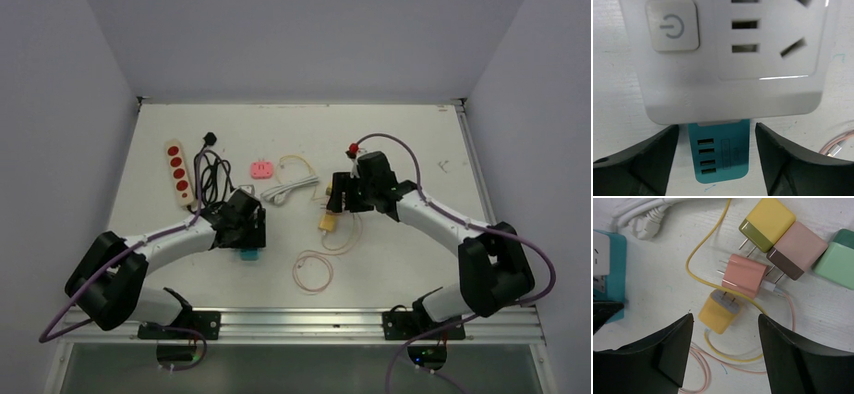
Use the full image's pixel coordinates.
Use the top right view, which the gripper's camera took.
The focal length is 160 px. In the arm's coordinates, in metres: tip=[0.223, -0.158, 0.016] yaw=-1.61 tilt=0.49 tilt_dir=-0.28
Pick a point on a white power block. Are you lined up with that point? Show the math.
White power block: at (727, 61)
Spot straight below the gripper: (717, 125)
Gap right in the image ≈ 0.000 m
Gap up in the image ≈ 0.066 m
Image right, in the arm's axes = (cos(yaw), sin(yaw)) = (cos(-1.61), sin(-1.61)) = (-0.039, -0.999)
Image up, in the arm's axes = (-sin(yaw), cos(yaw)) = (0.999, -0.039)
Move = gap right · image right + gap up · image up = 0.000 · (-0.039, -0.999) + 0.066 · (0.999, -0.039) = (0.066, -0.003) m
Goal = tip + move = (0.223, -0.158) + (0.066, -0.003) = (0.289, -0.161) m
Length of the move = √(0.066² + (-0.003)²) = 0.066 m
Lined up (within 0.02 m)? 0.066 ≥ 0.02, so no
